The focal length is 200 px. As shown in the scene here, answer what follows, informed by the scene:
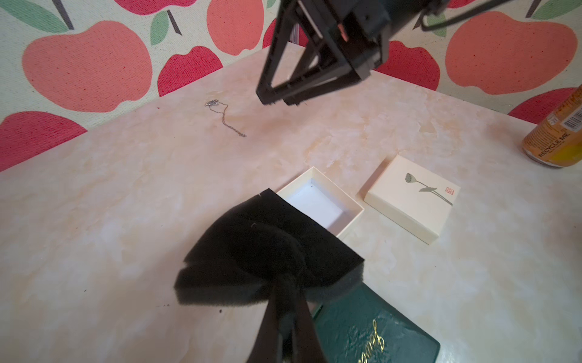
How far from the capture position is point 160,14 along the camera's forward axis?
415 mm

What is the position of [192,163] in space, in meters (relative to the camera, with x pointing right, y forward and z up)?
(-0.151, 0.326, 0.020)

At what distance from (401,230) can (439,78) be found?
435 millimetres

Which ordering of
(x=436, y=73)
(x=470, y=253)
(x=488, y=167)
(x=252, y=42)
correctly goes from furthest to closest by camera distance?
1. (x=252, y=42)
2. (x=436, y=73)
3. (x=488, y=167)
4. (x=470, y=253)

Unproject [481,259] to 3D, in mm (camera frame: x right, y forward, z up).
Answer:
(220, 231, -89)

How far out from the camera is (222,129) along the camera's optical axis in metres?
0.376

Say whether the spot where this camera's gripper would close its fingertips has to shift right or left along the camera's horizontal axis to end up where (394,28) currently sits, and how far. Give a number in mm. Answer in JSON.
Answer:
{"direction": "right", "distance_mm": 66}

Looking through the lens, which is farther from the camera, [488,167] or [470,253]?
[488,167]

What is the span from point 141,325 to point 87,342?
1.84 inches

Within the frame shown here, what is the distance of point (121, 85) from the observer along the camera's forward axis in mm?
416

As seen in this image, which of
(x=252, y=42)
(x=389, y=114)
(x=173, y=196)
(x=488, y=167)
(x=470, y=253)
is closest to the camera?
(x=470, y=253)

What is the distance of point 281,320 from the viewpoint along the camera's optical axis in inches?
2.80

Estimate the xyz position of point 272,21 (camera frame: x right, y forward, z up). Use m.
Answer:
(-0.046, 0.622, 0.444)

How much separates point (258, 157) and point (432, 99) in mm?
388

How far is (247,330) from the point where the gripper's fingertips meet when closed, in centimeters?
13.7

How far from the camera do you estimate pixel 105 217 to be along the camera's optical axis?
0.268 m

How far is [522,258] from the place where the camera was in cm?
23.1

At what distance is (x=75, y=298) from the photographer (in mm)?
212

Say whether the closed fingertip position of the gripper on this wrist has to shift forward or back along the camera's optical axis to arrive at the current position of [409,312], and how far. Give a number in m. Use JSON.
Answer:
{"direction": "forward", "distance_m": 0.106}

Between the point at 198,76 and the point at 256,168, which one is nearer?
the point at 256,168

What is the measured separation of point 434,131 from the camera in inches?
14.47

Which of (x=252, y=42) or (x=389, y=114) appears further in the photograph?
(x=252, y=42)

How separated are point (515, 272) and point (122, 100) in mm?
677

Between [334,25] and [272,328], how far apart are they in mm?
155

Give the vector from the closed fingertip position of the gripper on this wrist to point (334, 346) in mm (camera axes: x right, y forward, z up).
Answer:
(36, 62, -73)

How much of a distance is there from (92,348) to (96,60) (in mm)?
430

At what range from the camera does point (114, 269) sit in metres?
0.229
